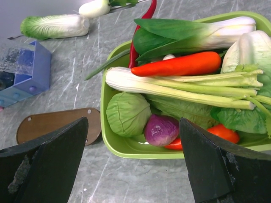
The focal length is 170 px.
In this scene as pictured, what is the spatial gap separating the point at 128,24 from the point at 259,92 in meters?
0.441

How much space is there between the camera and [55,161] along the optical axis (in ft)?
0.301

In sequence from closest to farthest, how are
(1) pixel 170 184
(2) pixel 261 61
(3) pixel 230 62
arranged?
(2) pixel 261 61 < (3) pixel 230 62 < (1) pixel 170 184

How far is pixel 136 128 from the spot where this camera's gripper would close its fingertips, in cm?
19.2

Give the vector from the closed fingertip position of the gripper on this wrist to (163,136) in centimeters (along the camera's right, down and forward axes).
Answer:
(5.2, 4.9, 16.1)

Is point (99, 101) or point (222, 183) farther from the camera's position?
point (99, 101)

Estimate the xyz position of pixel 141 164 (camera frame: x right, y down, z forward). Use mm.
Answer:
(7, 144, 376)

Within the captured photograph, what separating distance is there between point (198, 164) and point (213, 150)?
0.081 ft

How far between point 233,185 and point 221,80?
0.241 meters

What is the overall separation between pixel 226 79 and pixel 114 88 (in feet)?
0.751

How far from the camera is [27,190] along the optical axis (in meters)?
0.071

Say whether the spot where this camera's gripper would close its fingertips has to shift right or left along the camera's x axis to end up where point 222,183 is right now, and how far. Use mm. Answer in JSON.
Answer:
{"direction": "right", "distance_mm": 42}

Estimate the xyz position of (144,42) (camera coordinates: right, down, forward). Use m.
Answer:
(0.012, -0.117, 0.334)

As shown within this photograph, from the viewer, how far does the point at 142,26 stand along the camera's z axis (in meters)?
0.324

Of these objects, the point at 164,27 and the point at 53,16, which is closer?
the point at 164,27

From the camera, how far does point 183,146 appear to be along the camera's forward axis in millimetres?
134

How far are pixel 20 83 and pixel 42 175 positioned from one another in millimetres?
547

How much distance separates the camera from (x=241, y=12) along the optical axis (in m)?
0.335

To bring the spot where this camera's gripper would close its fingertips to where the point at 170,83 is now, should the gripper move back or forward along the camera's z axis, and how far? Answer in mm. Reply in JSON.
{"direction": "forward", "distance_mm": 166}

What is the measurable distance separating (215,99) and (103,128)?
0.222 meters

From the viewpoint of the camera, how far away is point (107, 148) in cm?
42.0

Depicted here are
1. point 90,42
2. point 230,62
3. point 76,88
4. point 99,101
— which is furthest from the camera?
point 90,42

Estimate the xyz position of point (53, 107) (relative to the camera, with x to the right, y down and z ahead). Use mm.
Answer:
(-273, 21, 534)

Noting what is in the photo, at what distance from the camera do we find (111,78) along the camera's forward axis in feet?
1.209

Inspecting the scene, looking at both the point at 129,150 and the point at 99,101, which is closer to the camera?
the point at 129,150

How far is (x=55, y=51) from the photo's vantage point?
2.080 ft

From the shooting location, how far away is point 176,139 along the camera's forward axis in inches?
13.16
